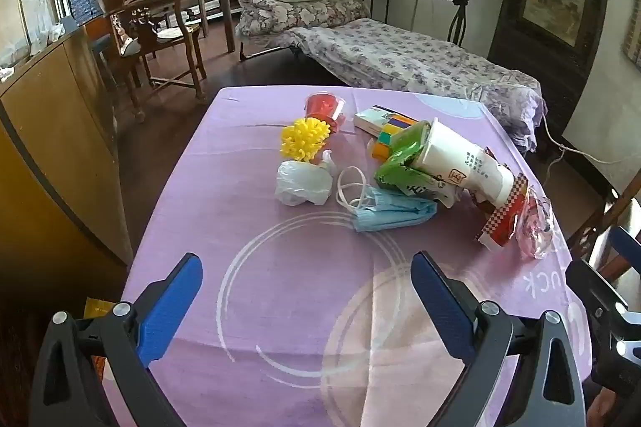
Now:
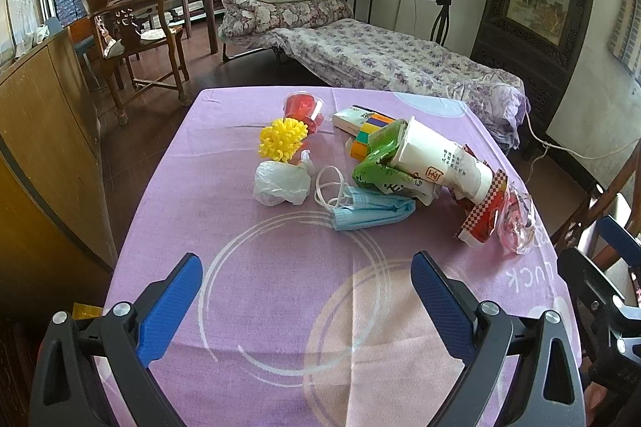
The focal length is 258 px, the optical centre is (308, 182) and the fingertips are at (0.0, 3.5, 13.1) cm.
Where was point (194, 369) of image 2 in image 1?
[213, 369]
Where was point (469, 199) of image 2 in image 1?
[490, 202]
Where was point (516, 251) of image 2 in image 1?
[534, 255]
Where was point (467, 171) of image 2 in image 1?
[489, 174]
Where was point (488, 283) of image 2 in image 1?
[506, 288]
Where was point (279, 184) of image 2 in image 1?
[301, 184]
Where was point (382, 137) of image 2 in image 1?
[405, 139]
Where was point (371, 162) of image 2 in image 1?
[394, 163]
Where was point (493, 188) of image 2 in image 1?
[513, 192]
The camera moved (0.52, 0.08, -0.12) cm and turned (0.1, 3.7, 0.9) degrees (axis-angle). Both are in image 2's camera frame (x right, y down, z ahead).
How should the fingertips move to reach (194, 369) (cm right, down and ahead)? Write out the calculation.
Match in image 1: (213, 369)
Lens distortion: too large to triangulate
Depth: about 13.6 cm
Right of the camera: about -8.2 cm
Down from the camera: about 13.5 cm
From the fingertips = (right, down, depth) - fingertips = (-8.2, 13.5, 13.6) - (0.0, 3.5, 13.1) = (-8.2, 10.0, 0.5) cm
Between the fingers? no
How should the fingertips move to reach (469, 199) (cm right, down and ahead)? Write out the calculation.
Match in image 1: (490, 202)
Lens distortion: too large to triangulate
Depth: about 17.8 cm
Right of the camera: about 13.0 cm
Down from the camera: about 1.4 cm
From the fingertips = (right, down, depth) - fingertips = (13.0, 1.4, 17.8) - (0.0, 3.5, 13.1) = (13.0, -2.1, 4.7) cm
Between the fingers? no
